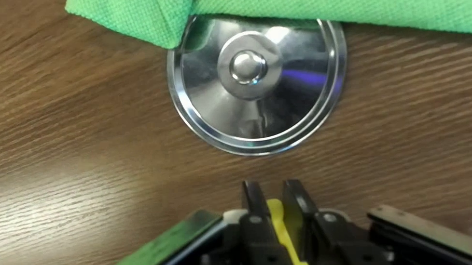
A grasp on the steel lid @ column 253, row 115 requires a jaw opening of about 9.6 cm.
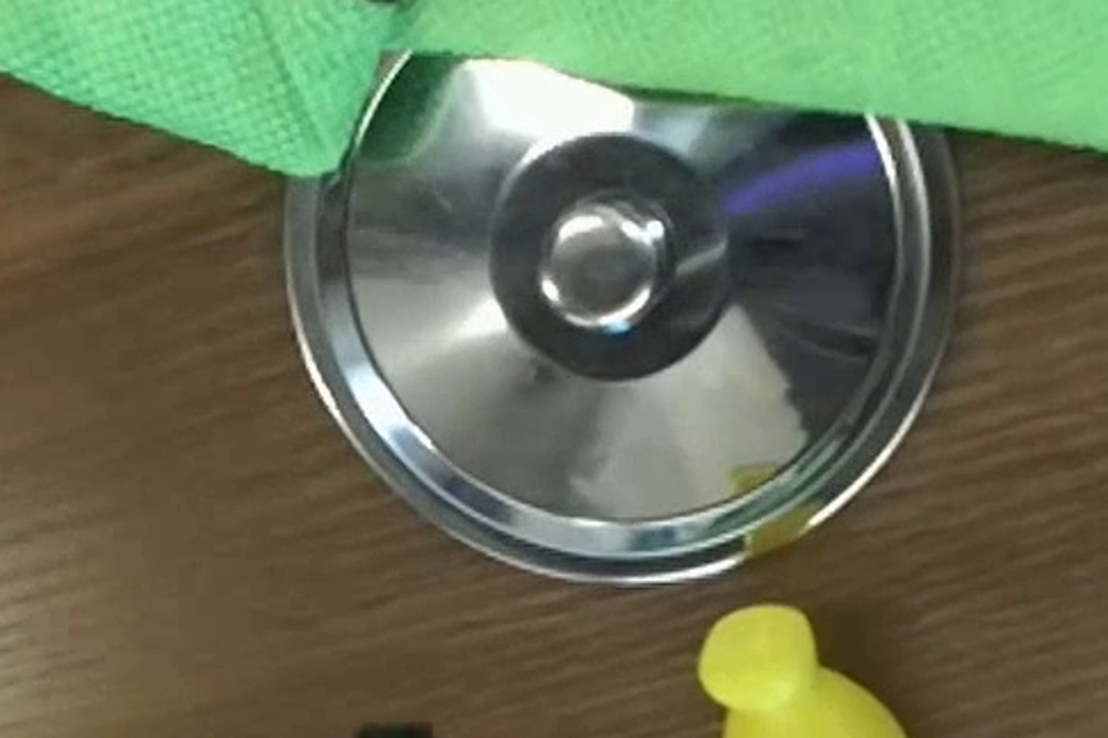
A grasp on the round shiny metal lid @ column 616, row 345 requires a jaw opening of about 9.5 cm.
